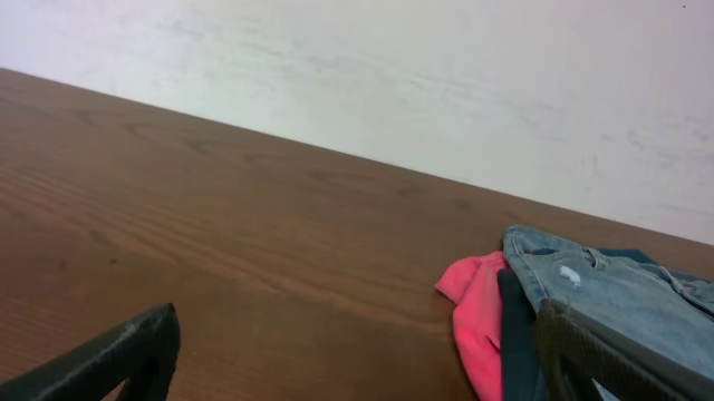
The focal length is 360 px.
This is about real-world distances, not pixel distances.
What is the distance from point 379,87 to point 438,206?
0.21 metres

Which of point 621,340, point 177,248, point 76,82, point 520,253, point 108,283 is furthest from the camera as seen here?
point 76,82

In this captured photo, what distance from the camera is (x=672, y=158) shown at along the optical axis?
542 millimetres

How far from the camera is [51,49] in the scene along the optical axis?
649 millimetres

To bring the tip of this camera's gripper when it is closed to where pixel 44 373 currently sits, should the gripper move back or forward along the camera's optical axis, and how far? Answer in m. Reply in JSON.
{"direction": "back", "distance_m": 0.034}

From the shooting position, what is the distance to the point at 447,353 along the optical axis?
1.003 ft

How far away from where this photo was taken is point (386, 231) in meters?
0.45

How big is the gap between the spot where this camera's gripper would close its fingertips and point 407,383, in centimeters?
21.3

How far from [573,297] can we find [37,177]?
57.6 cm

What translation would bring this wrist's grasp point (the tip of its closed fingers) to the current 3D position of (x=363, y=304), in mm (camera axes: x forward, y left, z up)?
(242, -9, -64)

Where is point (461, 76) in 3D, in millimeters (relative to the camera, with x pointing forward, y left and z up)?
(545, -162, 185)

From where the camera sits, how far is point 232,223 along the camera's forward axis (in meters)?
0.41

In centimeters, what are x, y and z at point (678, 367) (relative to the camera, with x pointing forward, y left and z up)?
(6.2, -5.6, -2.9)

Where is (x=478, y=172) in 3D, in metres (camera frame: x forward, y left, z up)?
(0.605, -0.208, 0.045)

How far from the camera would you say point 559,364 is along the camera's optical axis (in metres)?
0.09

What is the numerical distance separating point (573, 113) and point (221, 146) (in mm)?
541

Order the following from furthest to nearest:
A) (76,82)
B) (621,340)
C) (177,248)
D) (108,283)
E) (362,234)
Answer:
(76,82) → (362,234) → (177,248) → (108,283) → (621,340)

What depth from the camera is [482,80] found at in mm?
543

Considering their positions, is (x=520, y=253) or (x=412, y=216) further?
(x=412, y=216)

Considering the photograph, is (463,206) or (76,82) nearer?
(463,206)

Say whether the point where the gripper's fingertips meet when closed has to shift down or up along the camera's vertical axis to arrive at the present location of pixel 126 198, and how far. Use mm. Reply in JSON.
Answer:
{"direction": "up", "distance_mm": 35}

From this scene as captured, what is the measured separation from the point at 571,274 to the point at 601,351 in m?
0.32

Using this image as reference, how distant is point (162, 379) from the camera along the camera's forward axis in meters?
0.09

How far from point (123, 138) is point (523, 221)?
606mm

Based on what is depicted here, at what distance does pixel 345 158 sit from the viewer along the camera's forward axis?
61.2 cm

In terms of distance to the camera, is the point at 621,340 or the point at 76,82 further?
the point at 76,82

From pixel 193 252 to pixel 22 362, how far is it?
143 mm
